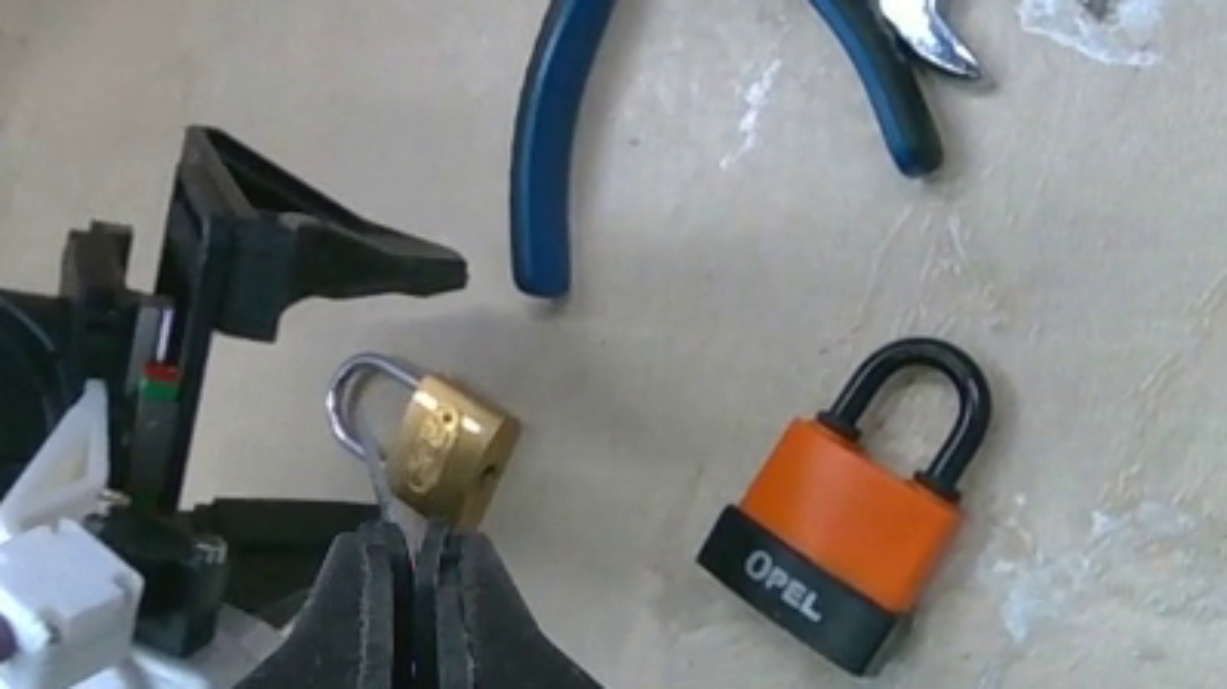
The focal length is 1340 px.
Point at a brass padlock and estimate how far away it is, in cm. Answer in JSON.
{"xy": [456, 435], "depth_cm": 37.0}
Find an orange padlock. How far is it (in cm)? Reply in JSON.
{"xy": [825, 542], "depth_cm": 29.2}
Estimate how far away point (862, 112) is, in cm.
32.7
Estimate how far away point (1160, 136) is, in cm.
28.5
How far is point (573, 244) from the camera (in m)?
0.372
